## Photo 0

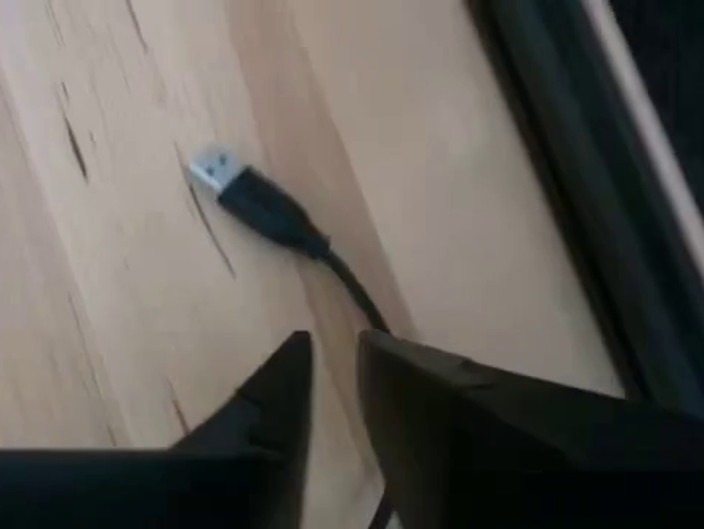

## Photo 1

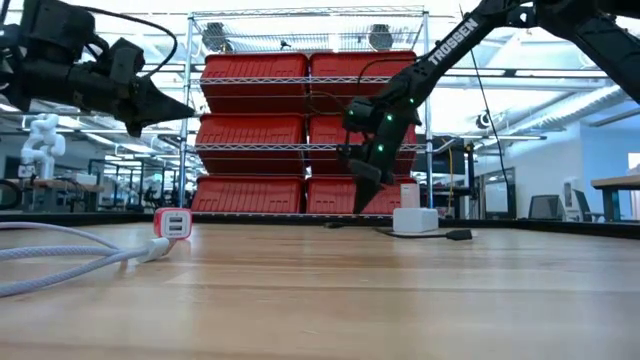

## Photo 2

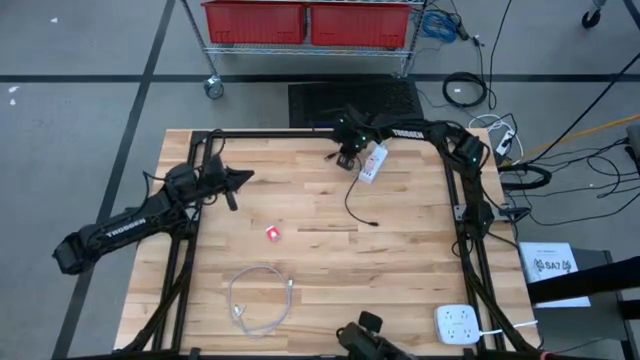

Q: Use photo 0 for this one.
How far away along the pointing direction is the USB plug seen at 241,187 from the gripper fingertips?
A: 0.04 meters or so.
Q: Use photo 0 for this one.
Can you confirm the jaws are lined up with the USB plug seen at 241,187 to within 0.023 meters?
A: Nope.
